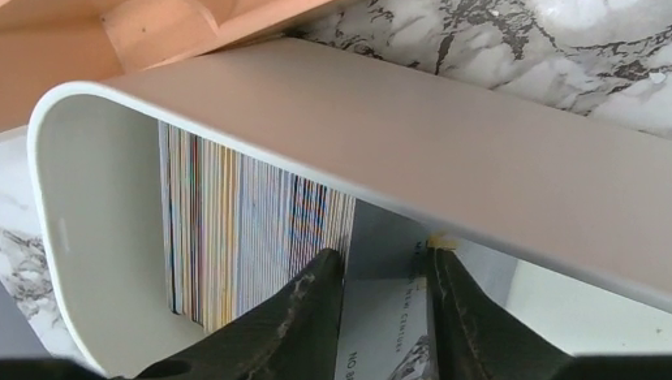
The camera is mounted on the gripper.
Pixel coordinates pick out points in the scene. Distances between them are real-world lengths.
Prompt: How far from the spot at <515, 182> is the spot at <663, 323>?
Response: Roughly 91 millimetres.

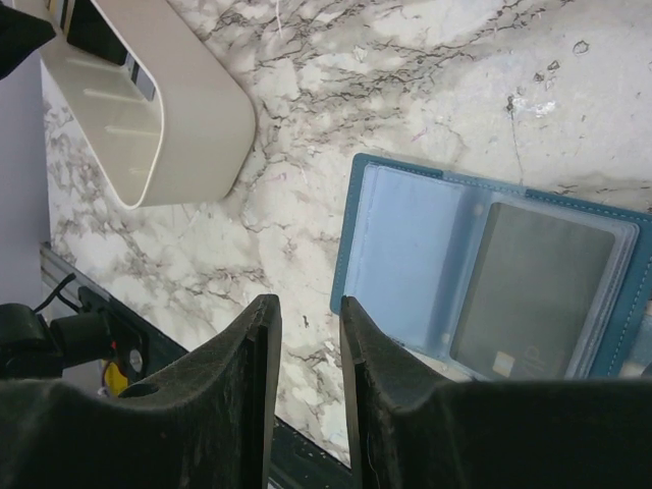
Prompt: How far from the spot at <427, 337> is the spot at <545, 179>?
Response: Roughly 100 millimetres.

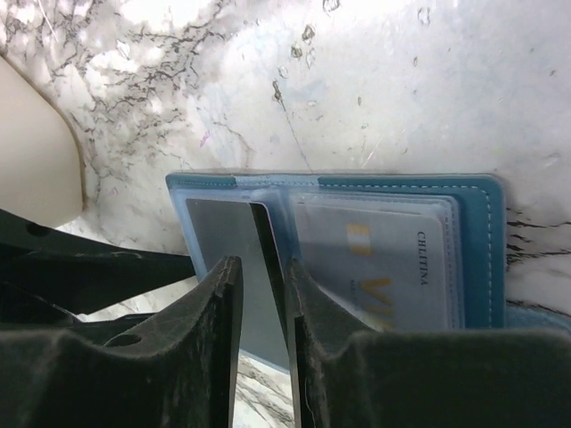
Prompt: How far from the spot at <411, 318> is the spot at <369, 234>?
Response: Roughly 32 millimetres.

